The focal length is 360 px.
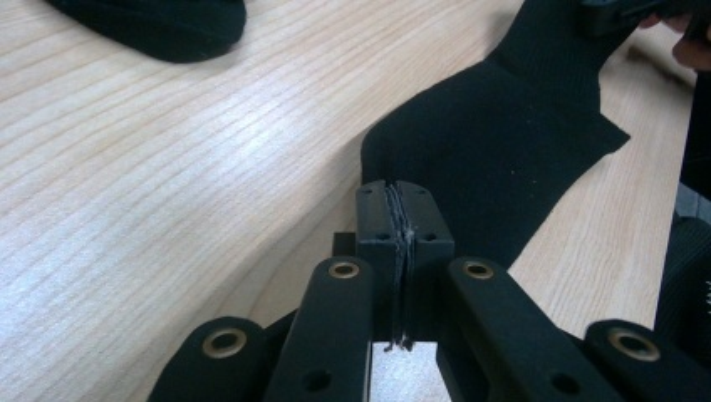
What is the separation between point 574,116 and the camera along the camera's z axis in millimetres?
205

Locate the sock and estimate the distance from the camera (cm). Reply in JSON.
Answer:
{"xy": [493, 151], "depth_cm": 17.0}

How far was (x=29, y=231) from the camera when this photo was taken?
3.80 inches

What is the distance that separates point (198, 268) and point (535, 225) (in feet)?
0.457

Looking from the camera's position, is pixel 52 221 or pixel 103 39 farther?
pixel 103 39

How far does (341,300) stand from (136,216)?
78 millimetres

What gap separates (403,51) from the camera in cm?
19.0

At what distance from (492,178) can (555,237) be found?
0.041 metres

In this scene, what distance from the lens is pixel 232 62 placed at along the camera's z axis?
14.7 centimetres

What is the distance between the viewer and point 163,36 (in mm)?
130

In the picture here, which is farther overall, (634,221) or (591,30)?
(591,30)

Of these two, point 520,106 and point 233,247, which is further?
point 520,106

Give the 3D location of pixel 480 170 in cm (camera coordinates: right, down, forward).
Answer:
(5.7, -1.4, 16.2)

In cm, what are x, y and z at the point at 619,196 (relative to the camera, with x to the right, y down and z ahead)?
(14.7, -0.2, 19.9)

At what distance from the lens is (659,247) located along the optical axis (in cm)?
19.1

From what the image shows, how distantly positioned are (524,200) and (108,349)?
16.2cm

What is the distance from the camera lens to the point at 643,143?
23.6 cm

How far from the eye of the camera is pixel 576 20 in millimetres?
221
